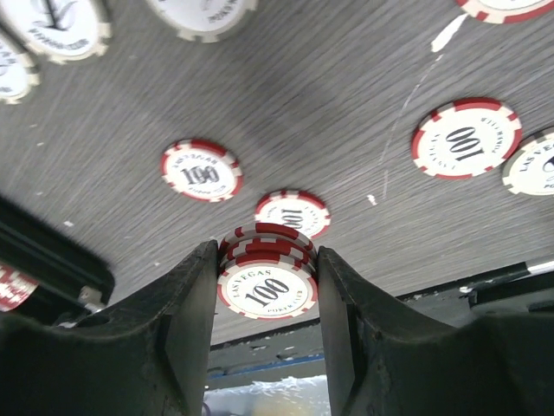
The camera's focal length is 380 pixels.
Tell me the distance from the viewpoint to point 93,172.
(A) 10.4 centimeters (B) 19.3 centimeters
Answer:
(B)
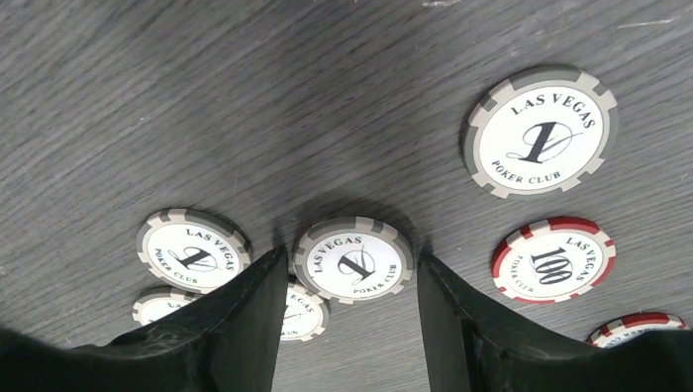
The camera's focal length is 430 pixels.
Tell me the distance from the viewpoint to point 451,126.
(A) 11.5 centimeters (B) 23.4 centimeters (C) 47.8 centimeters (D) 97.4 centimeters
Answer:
(A)
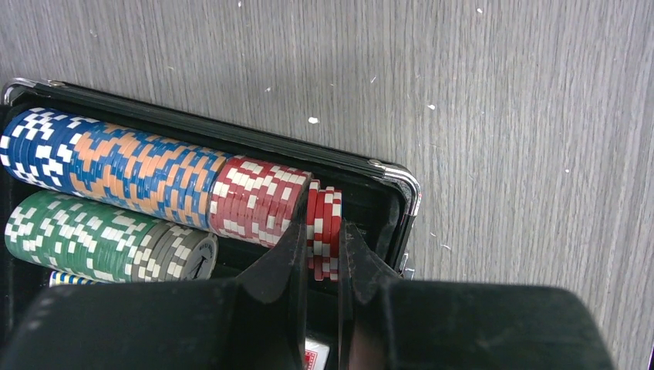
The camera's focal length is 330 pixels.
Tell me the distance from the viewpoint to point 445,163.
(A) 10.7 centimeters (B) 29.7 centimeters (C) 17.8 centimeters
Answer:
(C)
